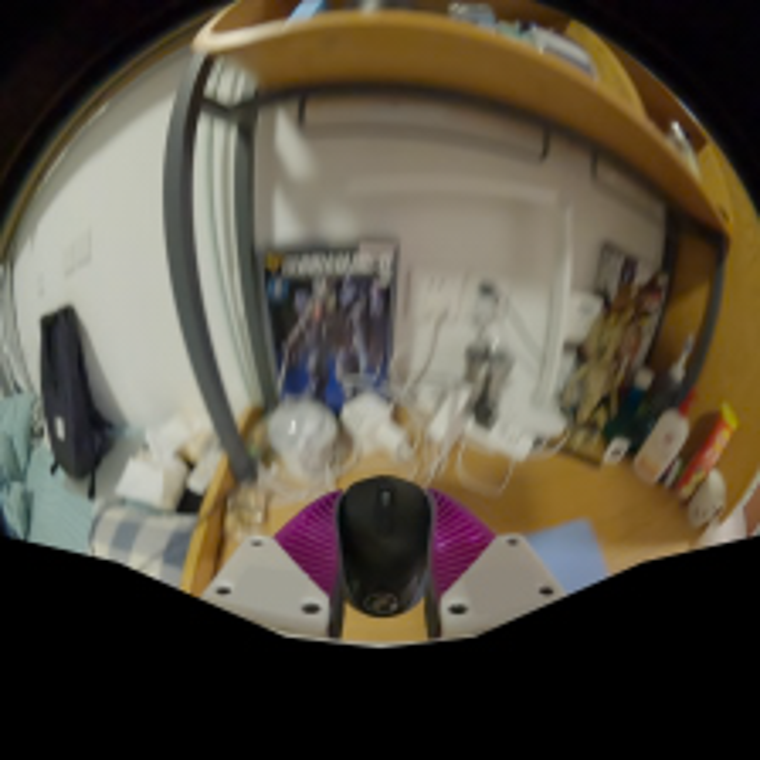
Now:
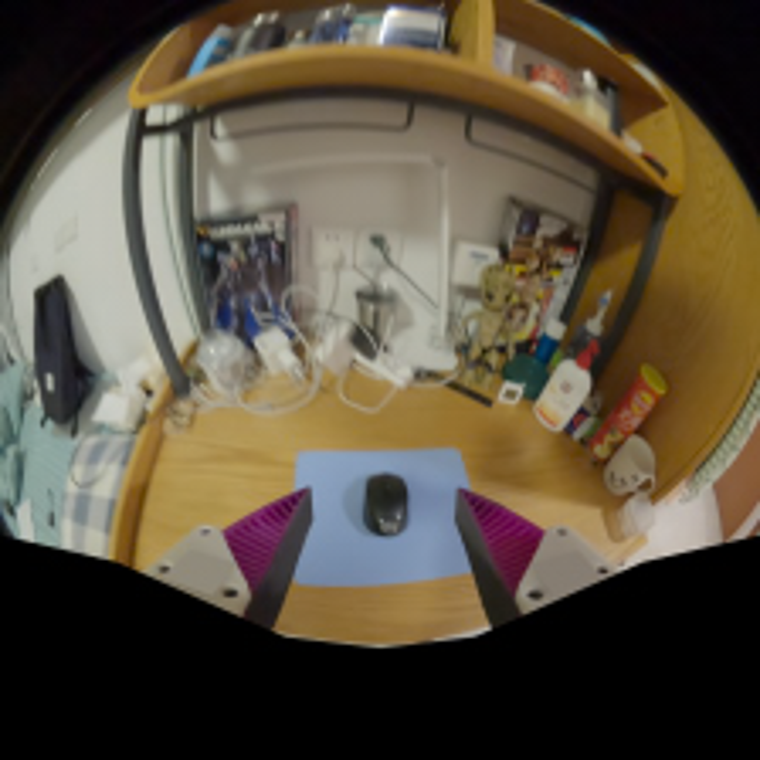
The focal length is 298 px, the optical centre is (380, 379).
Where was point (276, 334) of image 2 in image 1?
[372, 403]
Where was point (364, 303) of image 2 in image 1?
[475, 364]
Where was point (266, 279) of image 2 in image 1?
[361, 333]
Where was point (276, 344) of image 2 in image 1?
[374, 417]
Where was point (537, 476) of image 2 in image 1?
[647, 529]
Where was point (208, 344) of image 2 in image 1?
[287, 416]
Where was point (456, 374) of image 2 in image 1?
[566, 438]
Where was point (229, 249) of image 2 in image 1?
[311, 290]
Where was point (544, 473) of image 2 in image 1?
[651, 524]
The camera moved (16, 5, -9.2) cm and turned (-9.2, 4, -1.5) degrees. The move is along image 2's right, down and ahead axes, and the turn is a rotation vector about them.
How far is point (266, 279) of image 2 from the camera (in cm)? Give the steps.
In image 1: (361, 333)
Lens distortion: too large to triangulate
Depth: about 50.9 cm
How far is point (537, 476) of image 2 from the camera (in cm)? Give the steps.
In image 1: (647, 529)
Lens distortion: too large to triangulate
Depth: about 44.4 cm
